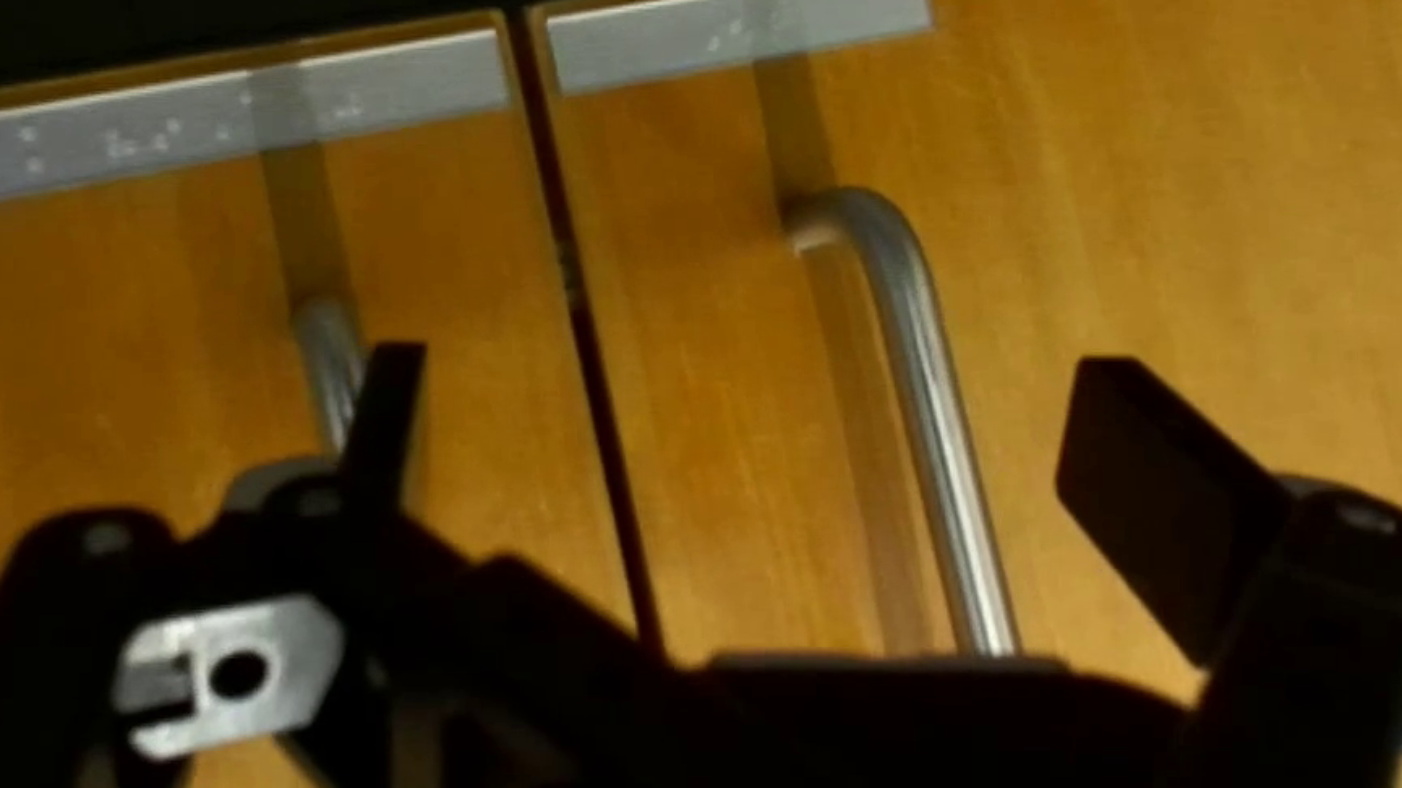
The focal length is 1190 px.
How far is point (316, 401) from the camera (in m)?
0.185
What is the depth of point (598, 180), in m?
0.214
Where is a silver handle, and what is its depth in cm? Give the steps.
Pixel: (845, 216)
Edge pixels: (834, 190), (1017, 632)
Apparent span = √((1017 - 834)² + (632 - 190)²) = 478 px
Real span ≈ 7.6 cm
Depth = focal length · real span / apparent span = 1190 · 7.6 / 478 = 18.9 cm
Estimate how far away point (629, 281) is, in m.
0.212
